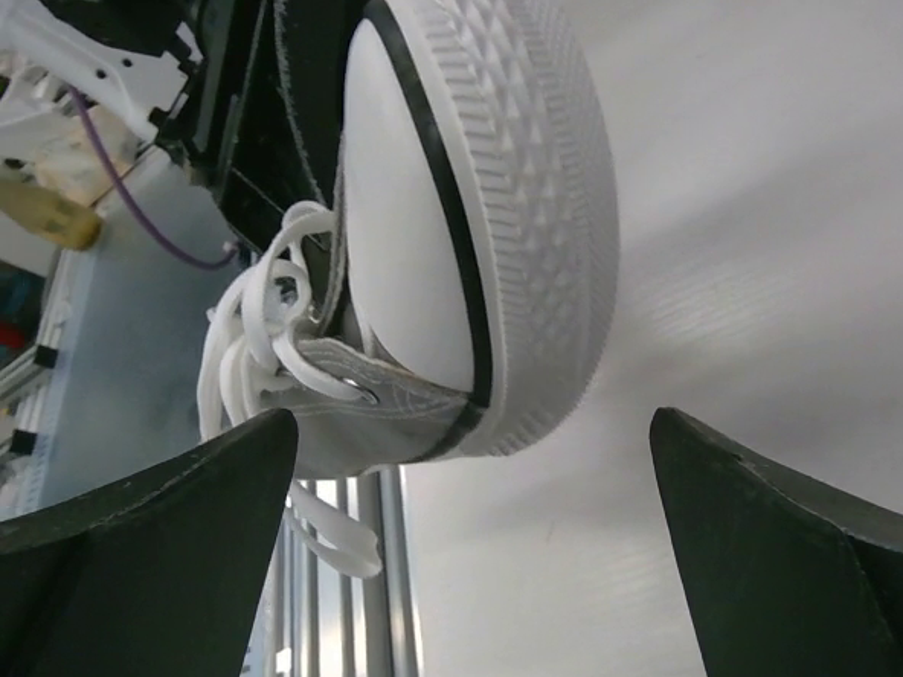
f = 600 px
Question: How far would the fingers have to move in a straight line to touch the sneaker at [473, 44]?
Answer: about 8.6cm

